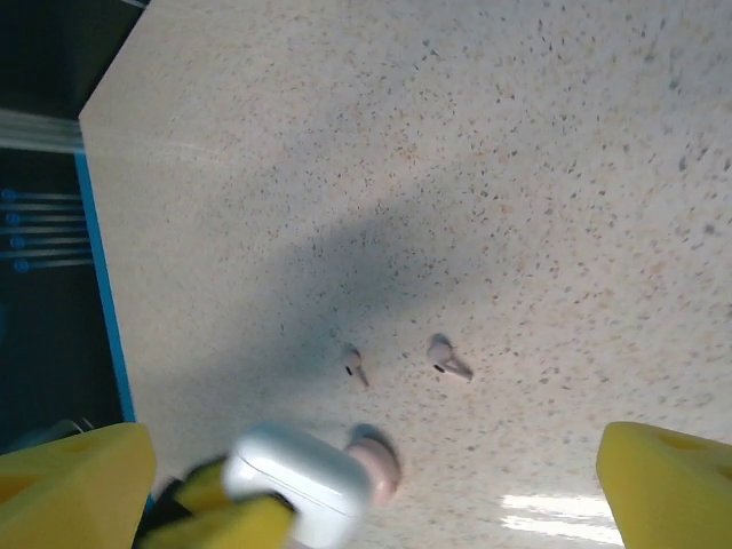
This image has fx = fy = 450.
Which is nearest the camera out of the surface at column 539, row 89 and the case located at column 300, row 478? case located at column 300, row 478
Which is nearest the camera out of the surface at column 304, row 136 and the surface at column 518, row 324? surface at column 518, row 324
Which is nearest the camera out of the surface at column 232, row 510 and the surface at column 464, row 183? surface at column 232, row 510
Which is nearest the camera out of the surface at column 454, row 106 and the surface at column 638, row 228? surface at column 638, row 228
